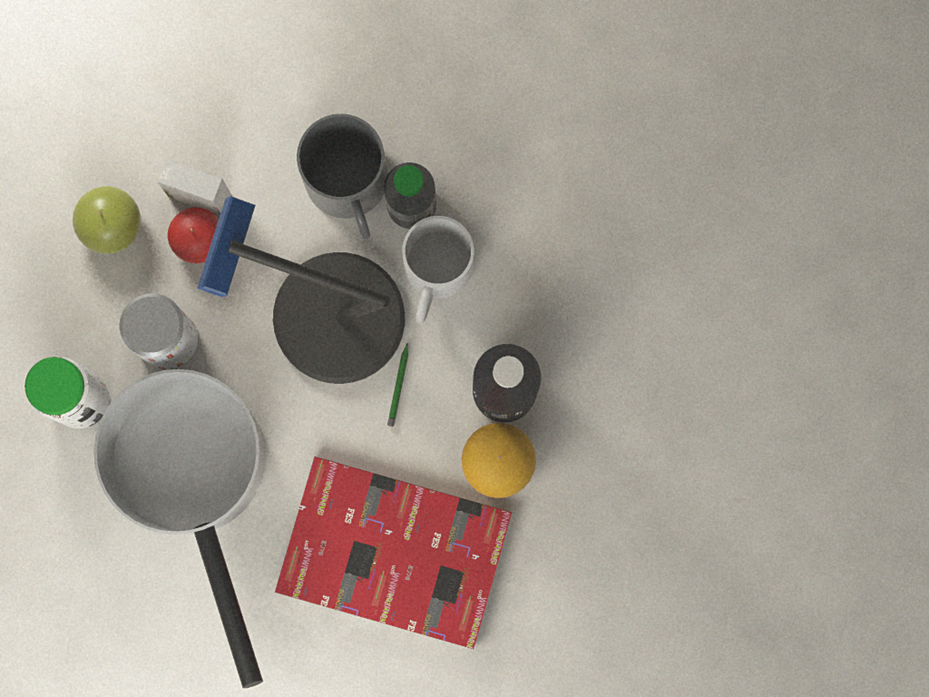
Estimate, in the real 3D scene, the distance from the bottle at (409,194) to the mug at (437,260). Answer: 0.14 m
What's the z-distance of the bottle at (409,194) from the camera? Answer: 2.12 m
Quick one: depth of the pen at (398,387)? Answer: 2.22 m
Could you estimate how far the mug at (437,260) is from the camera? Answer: 2.24 m
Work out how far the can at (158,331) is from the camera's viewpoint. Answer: 2.11 m
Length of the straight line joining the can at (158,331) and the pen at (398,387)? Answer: 0.27 m
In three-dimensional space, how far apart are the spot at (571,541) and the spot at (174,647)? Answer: 0.44 m
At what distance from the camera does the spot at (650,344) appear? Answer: 2.23 m
